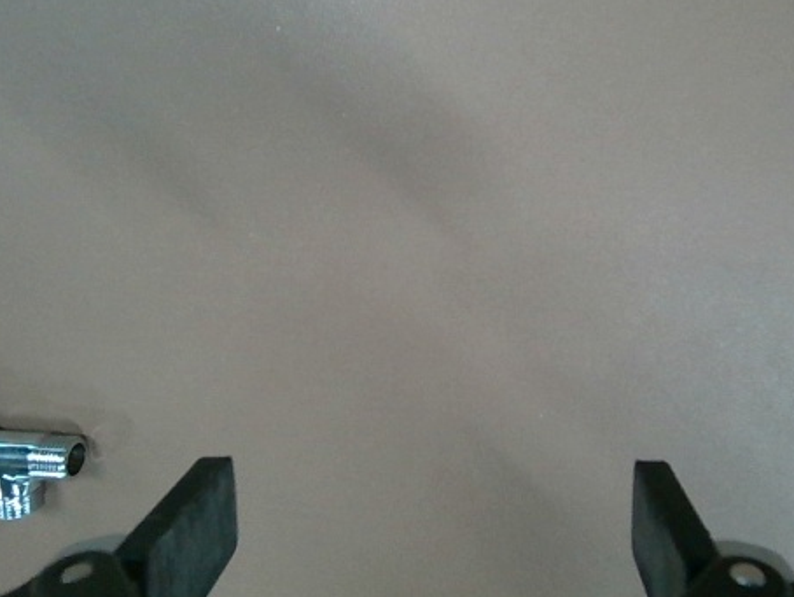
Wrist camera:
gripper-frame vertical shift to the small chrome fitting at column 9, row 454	down by 4.1cm
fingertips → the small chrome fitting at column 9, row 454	23.4cm
